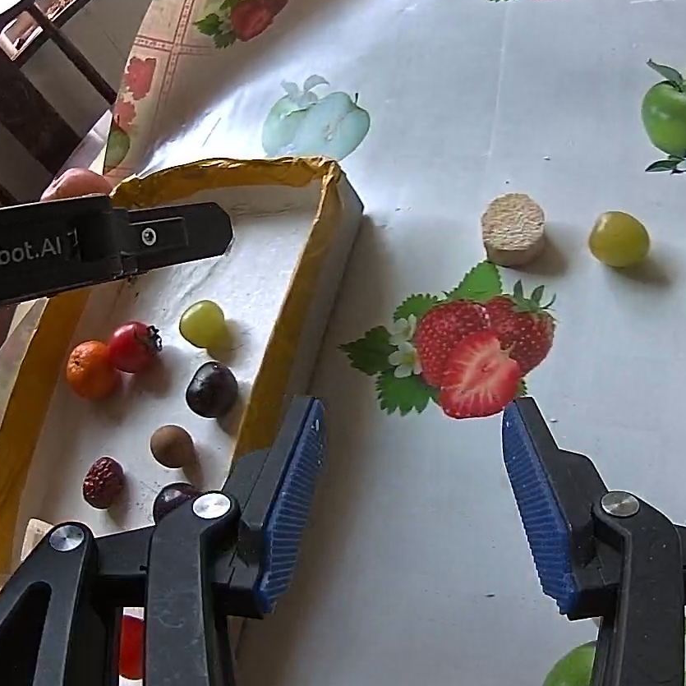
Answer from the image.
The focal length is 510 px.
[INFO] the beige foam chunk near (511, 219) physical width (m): 0.028
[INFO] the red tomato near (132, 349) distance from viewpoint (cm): 25.2
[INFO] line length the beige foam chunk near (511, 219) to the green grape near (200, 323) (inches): 6.5
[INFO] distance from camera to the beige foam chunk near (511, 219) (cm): 22.4
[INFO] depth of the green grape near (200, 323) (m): 0.251
